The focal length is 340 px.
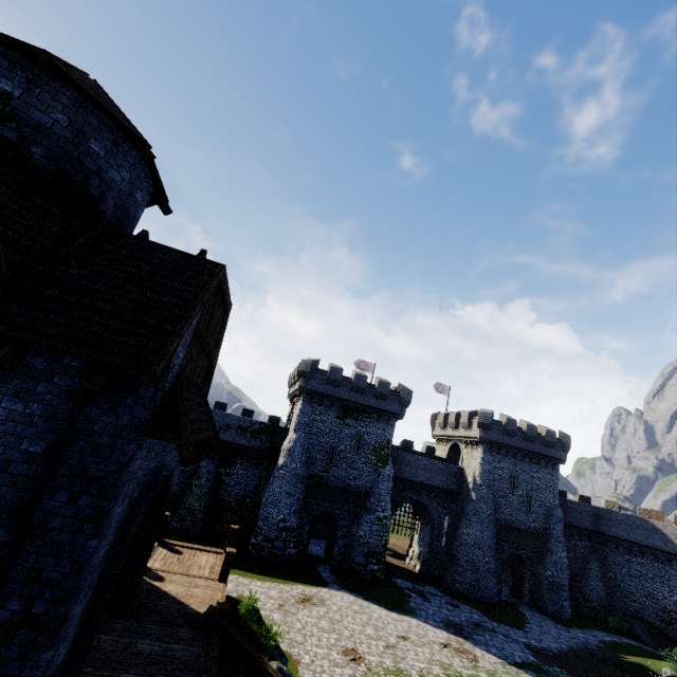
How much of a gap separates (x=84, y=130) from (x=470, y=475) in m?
39.9

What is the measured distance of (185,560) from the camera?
43.7 feet

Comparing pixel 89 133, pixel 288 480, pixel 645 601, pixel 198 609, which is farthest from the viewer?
pixel 645 601

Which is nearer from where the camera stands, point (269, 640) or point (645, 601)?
point (269, 640)

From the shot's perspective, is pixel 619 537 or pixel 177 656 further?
pixel 619 537

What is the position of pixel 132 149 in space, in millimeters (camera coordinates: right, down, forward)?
(-5665, -5199, 9320)

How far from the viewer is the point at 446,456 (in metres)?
41.3

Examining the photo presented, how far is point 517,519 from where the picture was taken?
114 feet

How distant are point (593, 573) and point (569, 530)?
13.9 ft

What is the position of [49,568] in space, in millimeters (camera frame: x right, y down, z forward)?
(-4417, 3513, 5168)

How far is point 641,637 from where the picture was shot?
103ft

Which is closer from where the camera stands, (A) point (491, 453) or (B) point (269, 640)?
(B) point (269, 640)

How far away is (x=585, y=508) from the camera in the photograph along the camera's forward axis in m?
38.1

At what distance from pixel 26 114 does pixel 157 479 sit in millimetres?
8572

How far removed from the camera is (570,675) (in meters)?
20.8

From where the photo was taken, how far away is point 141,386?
6.07 meters

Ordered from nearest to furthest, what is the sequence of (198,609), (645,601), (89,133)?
(89,133) < (198,609) < (645,601)

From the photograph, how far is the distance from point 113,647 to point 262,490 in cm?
2597

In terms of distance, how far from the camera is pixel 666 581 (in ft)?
108

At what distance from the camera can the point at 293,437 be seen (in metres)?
31.1

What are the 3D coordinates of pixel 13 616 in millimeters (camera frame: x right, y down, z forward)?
(-4752, 4057, 4945)

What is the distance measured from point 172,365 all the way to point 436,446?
43177 mm

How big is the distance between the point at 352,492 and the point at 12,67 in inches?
1268
